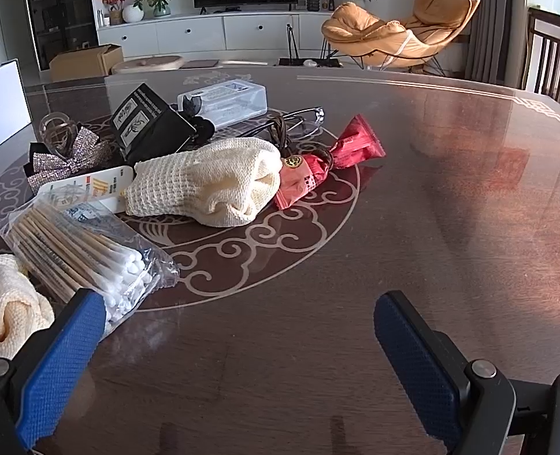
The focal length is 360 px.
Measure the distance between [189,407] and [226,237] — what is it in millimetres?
116

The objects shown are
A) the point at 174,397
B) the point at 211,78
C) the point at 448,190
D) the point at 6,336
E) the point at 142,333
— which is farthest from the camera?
the point at 211,78

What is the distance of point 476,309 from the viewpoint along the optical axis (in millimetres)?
180

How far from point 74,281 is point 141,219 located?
0.287 ft

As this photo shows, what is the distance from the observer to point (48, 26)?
100.66 inches

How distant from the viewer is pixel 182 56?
8.739ft

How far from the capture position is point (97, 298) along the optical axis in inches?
3.99

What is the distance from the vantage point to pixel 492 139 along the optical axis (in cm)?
35.6

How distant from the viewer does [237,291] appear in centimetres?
19.4

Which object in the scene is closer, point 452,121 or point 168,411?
point 168,411

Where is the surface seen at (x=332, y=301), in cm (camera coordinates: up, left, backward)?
(-4.0, -2.8, -18.9)

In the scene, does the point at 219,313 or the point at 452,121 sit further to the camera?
the point at 452,121

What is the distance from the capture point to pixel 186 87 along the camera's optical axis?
1.622ft

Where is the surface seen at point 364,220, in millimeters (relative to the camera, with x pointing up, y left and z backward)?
(4, -59, -243)

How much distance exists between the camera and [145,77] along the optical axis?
21.70 inches

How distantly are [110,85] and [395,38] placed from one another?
144.0 centimetres

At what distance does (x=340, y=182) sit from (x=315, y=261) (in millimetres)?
91

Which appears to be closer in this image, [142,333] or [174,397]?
[174,397]

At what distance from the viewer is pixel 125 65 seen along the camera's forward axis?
8.233 feet

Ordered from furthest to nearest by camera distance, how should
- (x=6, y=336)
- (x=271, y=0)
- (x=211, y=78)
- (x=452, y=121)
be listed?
(x=271, y=0) → (x=211, y=78) → (x=452, y=121) → (x=6, y=336)

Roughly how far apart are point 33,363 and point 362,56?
1.900m

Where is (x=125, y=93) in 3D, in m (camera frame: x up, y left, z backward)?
(0.206, 0.237, -0.486)

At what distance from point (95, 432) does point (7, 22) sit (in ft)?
16.819
